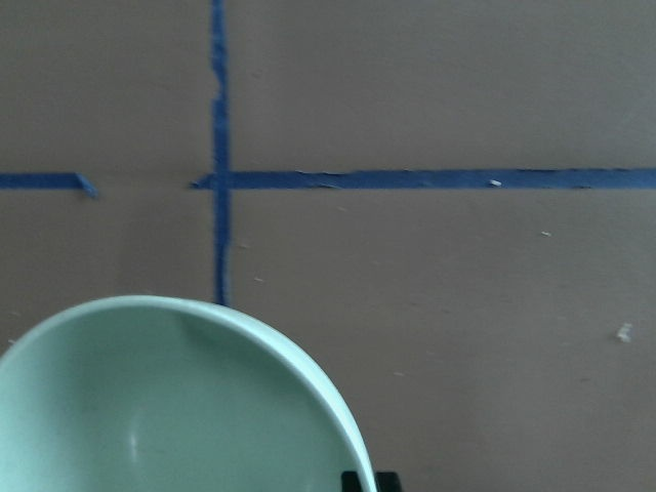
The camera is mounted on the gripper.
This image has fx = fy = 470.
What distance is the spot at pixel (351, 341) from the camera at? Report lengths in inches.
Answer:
Depth: 10.2 inches.
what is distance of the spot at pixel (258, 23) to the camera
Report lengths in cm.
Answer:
About 26.2 centimetres.
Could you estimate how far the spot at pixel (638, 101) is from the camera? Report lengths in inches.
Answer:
Roughly 9.1 inches.
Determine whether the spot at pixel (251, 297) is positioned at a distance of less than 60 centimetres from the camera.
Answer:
Yes.
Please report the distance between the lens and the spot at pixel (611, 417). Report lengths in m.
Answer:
About 0.238 metres from the camera.
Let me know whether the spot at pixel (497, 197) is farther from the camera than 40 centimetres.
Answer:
No.
